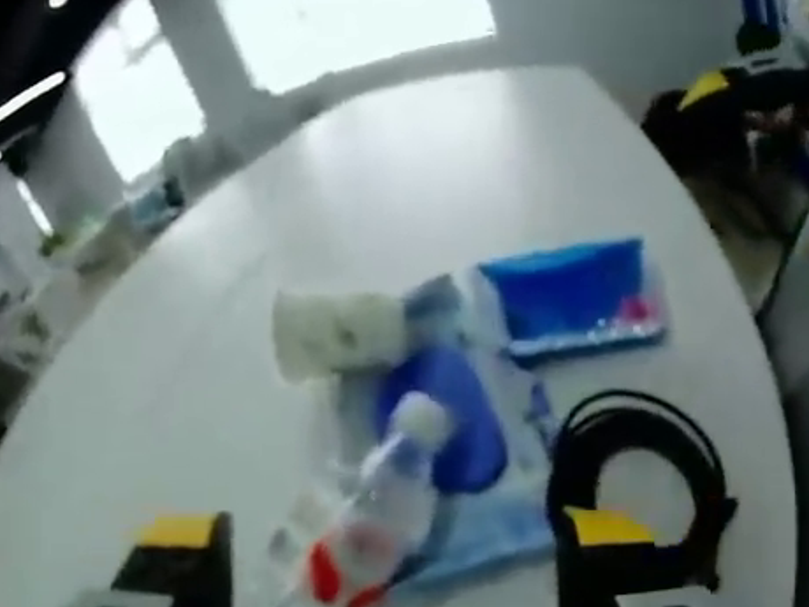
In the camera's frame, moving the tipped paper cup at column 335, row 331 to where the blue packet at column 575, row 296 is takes 169 mm right, 28 mm up and 12 mm forward.
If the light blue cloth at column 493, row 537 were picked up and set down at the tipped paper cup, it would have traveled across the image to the left.
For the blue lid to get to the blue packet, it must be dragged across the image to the right.
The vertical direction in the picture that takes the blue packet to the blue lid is down.
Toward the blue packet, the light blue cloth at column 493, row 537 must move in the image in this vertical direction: up.
